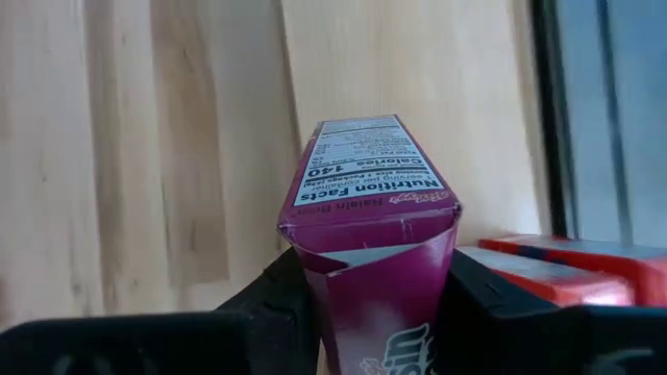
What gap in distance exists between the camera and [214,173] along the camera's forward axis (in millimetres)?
267

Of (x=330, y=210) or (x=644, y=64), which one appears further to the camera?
(x=644, y=64)

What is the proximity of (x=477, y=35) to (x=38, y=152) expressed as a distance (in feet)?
1.149

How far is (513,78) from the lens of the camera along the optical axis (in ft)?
0.972

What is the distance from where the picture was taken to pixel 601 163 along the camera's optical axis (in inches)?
14.30

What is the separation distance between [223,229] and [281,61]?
147 mm

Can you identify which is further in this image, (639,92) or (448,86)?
(639,92)

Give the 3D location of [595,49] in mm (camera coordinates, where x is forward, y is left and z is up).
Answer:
(372, -283, 155)

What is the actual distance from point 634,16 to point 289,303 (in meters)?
0.536

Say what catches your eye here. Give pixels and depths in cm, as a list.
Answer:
- purple cereal box [367, 223]: 6.4 cm

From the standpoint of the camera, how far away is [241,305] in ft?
0.198

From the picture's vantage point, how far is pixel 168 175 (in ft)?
0.846

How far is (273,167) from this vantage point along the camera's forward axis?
0.280m

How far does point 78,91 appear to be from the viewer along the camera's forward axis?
0.244 m

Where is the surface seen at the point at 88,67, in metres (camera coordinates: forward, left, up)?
(0.247, 0.186, 0.090)

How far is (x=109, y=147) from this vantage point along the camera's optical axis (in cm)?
24.8

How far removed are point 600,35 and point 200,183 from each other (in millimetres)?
450

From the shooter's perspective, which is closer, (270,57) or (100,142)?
(100,142)
